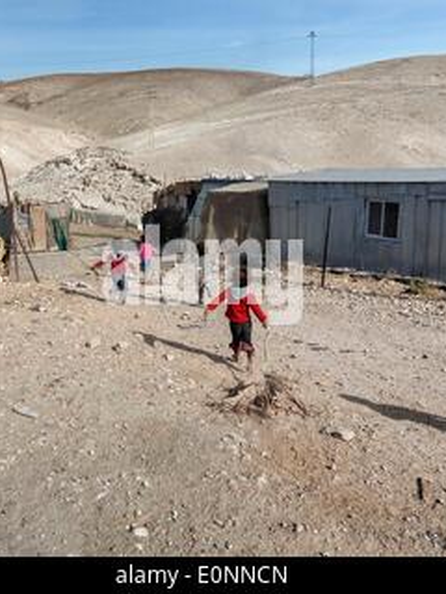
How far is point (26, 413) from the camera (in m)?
6.293
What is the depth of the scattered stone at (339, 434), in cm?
599.2
